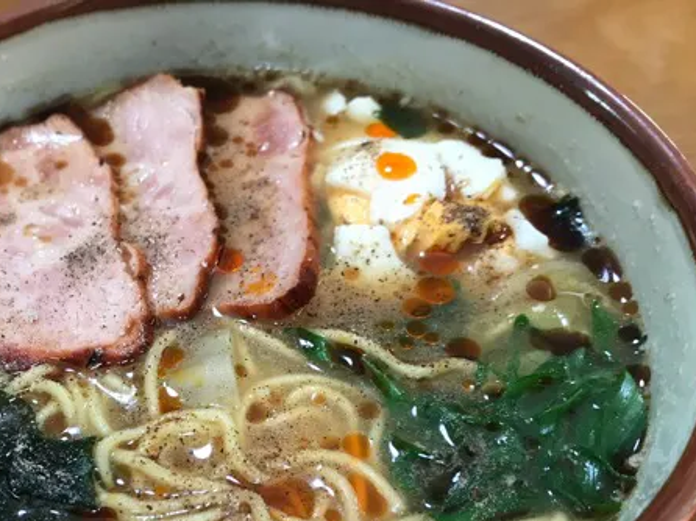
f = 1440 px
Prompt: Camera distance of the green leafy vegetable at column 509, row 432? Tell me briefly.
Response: Approximately 28.0 cm.

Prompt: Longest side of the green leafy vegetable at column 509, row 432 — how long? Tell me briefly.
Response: Roughly 7.0 cm.

